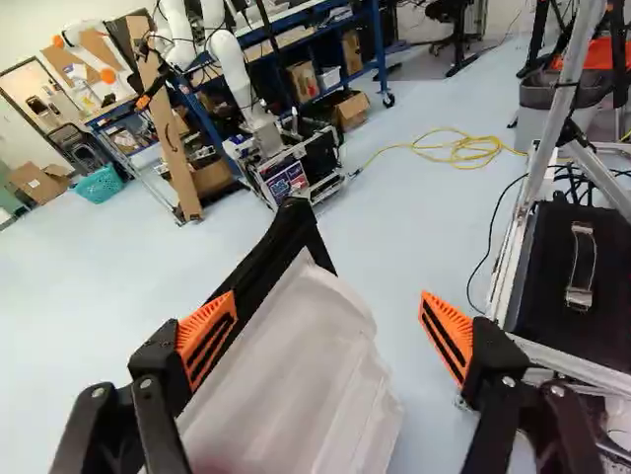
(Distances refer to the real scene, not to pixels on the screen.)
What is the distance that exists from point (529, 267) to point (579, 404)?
1.360ft

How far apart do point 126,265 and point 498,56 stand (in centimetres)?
427.8

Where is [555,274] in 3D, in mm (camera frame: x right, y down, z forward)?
(389, 47, 391)

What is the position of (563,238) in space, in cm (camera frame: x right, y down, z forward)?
(43.8, -1.4, 42.5)

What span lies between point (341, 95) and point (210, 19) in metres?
1.515

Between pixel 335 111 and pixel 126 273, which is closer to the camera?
pixel 126 273

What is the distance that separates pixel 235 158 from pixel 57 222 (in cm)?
379.0

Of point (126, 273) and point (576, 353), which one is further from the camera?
point (126, 273)

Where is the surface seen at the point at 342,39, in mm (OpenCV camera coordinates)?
(151, -1781, 2005)

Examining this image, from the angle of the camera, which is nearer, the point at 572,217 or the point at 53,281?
the point at 572,217

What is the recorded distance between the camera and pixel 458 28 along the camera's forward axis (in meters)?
2.621

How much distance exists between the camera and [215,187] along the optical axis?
2.069 metres

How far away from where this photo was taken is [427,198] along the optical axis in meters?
1.406

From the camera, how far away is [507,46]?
2.727 metres

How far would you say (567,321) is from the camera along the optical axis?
345mm

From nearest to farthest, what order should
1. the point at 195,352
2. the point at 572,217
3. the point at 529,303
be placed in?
the point at 195,352, the point at 529,303, the point at 572,217

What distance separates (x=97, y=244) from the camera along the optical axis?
229.4cm

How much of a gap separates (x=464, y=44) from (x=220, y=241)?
4105 mm

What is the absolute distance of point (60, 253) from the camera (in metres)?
2.443

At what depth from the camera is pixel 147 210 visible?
2496mm

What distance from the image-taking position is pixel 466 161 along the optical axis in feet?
5.029

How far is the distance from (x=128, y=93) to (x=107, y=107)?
38.7cm

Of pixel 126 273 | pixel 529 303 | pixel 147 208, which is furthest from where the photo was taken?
pixel 147 208
